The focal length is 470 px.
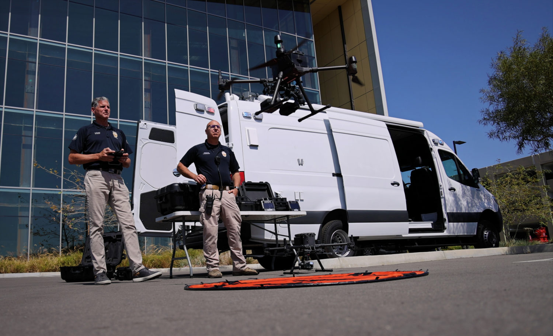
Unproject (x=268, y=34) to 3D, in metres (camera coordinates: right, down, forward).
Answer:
(-0.37, -6.61, 23.02)

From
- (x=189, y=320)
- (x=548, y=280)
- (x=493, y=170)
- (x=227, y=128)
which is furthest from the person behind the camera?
(x=493, y=170)

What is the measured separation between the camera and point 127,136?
18078mm

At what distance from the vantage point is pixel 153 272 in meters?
5.18

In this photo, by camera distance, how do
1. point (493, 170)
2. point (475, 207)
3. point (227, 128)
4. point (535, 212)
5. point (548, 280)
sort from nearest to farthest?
1. point (548, 280)
2. point (227, 128)
3. point (475, 207)
4. point (535, 212)
5. point (493, 170)

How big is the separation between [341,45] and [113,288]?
24.9 metres

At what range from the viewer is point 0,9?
17250 millimetres

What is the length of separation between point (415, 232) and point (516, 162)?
130ft

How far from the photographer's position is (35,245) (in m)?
15.2

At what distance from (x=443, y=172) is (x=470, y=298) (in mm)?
7868

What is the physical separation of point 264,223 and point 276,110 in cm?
182

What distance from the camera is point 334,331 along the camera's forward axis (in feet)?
4.83

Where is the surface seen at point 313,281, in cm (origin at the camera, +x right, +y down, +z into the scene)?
(28, 84, 343)

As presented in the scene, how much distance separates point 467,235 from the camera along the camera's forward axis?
950cm

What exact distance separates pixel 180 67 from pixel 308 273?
54.6ft

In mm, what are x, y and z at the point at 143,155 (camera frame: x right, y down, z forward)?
(-2105, -201, 7371)

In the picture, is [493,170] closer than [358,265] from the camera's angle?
No

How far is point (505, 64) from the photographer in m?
11.1

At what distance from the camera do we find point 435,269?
4449 millimetres

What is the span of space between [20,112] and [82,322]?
16.8m

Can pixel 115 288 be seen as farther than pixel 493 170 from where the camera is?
No

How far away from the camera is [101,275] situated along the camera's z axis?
15.4 feet

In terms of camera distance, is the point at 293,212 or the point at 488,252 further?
the point at 488,252
